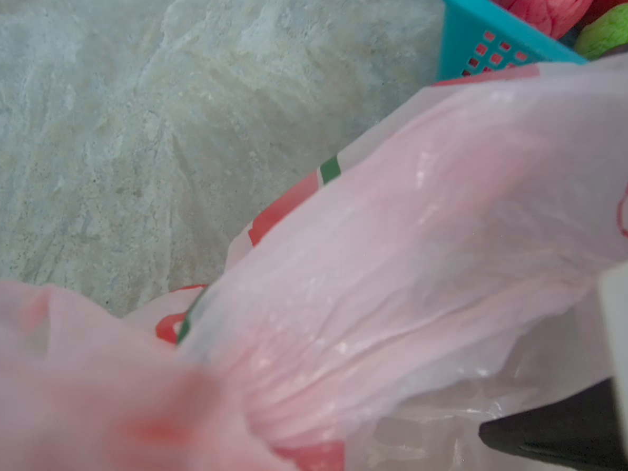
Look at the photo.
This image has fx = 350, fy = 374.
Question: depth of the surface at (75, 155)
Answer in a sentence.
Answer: From where the picture was taken, the surface at (75, 155) is about 26.7 centimeters away.

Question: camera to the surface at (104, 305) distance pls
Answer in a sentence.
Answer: The surface at (104, 305) appears at a camera distance of 24.0 centimeters.

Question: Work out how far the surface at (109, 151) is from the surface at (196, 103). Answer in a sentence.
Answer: Between the surface at (109, 151) and the surface at (196, 103), the distance is 7.4 centimeters.

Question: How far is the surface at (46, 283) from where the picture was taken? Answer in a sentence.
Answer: The estimated depth of the surface at (46, 283) from the camera is 24.1 centimeters.

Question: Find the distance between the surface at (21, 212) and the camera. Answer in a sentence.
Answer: The distance from the camera to the surface at (21, 212) is 25.4 centimeters.

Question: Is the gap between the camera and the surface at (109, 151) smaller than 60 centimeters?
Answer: yes

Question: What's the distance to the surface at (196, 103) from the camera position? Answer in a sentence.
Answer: Measured from the camera, the surface at (196, 103) is 28.2 centimeters away.

